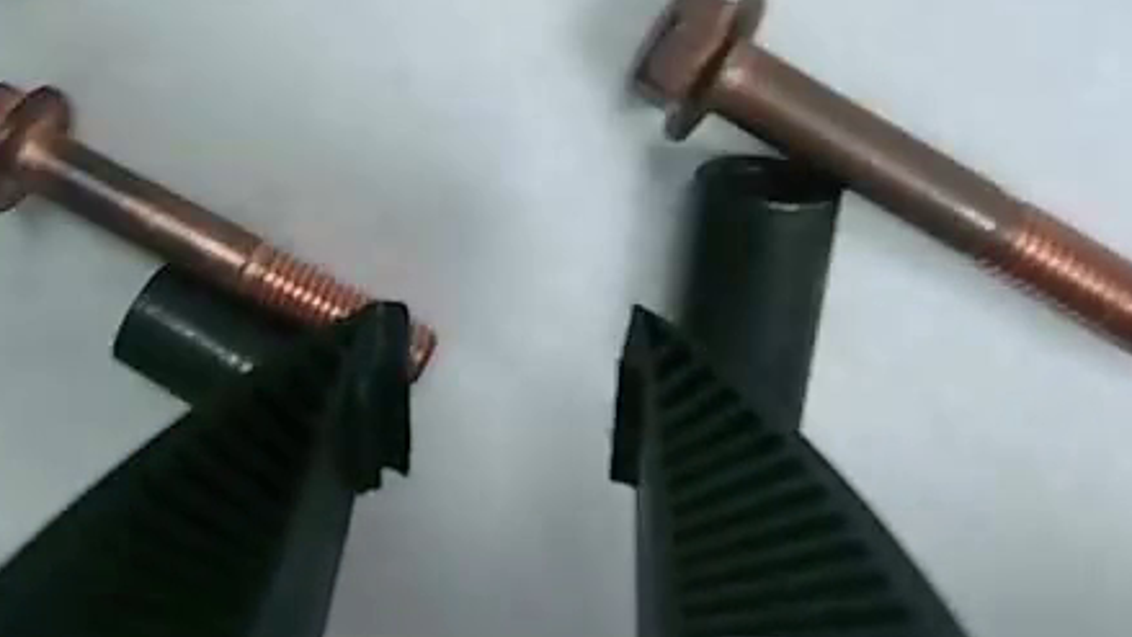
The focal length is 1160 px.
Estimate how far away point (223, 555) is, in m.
0.095
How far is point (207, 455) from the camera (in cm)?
10.8
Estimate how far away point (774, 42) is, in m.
0.143
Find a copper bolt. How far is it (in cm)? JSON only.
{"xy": [702, 63], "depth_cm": 13.8}
